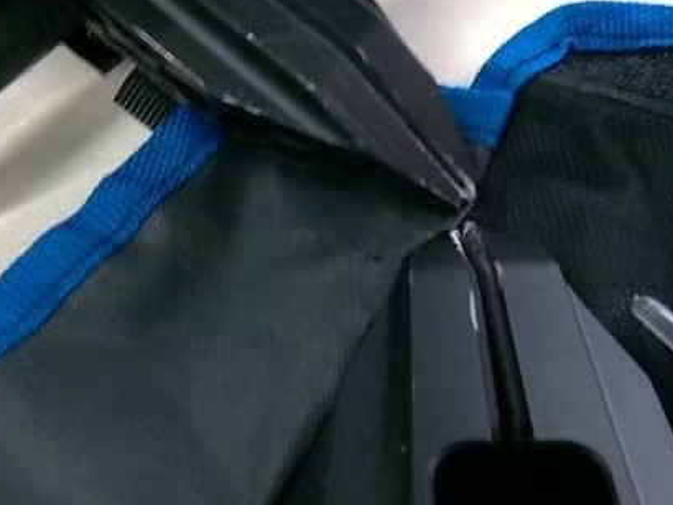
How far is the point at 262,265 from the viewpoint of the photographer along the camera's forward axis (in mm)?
109

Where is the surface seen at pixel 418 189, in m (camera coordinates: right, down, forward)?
(0.013, -0.010, 0.099)

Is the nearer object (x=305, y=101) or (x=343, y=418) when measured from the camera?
(x=343, y=418)

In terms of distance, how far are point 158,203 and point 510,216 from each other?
0.061 m

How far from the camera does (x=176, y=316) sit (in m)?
0.108

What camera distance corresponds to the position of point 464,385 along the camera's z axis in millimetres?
62

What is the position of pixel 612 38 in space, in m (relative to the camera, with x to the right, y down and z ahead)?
(0.048, -0.037, 0.106)

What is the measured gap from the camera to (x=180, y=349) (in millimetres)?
106

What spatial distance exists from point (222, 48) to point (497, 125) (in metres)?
0.047

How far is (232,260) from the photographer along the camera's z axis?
0.111 m

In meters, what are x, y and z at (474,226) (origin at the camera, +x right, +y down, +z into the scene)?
(0.022, -0.004, 0.101)

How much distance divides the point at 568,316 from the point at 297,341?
0.045 meters

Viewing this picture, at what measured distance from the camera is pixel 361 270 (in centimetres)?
10.4

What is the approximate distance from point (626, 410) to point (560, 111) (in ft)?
0.199

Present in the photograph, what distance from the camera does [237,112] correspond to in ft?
0.325

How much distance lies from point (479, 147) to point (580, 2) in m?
0.034

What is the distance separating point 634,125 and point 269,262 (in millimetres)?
65

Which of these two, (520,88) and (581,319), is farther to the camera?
(520,88)

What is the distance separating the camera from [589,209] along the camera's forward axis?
4.04 inches

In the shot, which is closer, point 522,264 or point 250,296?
point 522,264

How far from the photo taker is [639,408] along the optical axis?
0.062m
